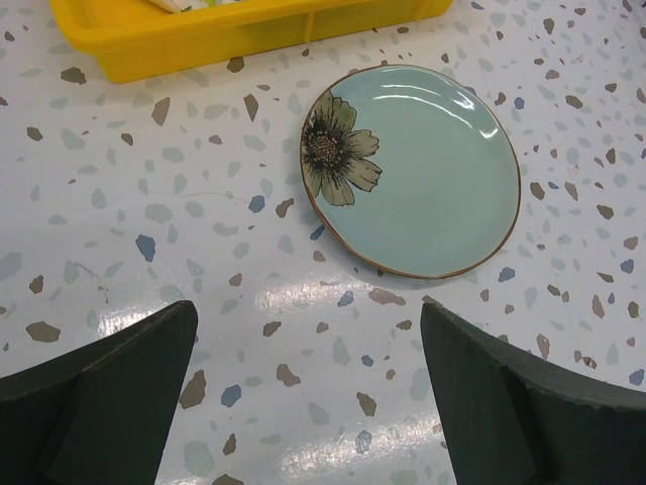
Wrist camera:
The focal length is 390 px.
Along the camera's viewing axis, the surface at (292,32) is 34 cm out.
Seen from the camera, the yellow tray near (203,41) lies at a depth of 31 cm.
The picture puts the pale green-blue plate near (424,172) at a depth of 36 cm.
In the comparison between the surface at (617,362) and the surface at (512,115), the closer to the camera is the surface at (617,362).
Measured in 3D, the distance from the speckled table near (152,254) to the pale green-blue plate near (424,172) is 24 cm.
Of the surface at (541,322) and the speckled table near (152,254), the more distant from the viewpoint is the surface at (541,322).
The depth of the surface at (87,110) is 31 cm.
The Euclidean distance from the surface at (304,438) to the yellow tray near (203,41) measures 31 cm.
